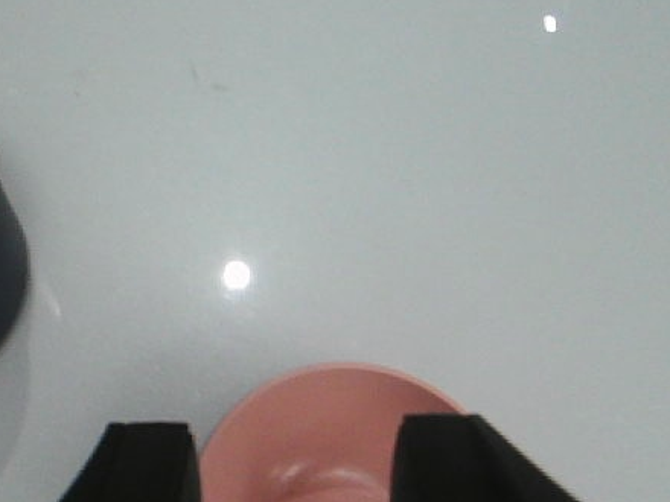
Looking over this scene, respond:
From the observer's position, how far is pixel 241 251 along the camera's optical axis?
42.2cm

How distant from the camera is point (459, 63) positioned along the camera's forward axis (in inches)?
20.42

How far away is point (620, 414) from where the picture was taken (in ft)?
1.271

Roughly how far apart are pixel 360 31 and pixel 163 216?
0.202 meters

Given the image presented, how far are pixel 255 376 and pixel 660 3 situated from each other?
16.01 inches

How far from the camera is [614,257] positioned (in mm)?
440

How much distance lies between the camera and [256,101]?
0.487m

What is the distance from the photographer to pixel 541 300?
421 millimetres

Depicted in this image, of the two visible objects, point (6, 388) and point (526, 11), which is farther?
point (526, 11)

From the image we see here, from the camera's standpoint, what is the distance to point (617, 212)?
1.504 ft

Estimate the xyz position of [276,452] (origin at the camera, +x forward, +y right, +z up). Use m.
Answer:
(0.345, -0.027, -0.094)

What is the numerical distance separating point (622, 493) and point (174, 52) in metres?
0.375

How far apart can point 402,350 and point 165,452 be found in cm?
30.0

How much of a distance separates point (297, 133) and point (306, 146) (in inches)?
0.50

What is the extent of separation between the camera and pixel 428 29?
0.534m

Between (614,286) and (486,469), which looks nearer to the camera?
(486,469)

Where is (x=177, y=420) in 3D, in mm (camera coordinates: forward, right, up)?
(363, -78, -84)

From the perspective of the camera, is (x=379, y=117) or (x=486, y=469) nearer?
(x=486, y=469)

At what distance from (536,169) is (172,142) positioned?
22.4cm

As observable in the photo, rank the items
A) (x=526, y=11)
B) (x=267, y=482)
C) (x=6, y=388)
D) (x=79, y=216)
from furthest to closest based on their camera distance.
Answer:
(x=526, y=11) → (x=79, y=216) → (x=6, y=388) → (x=267, y=482)

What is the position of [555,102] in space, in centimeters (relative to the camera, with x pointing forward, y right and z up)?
(50.4, 14.2, 9.6)

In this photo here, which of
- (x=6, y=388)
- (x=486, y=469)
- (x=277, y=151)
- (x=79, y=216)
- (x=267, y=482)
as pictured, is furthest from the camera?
(x=277, y=151)

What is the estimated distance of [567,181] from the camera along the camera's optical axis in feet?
1.538
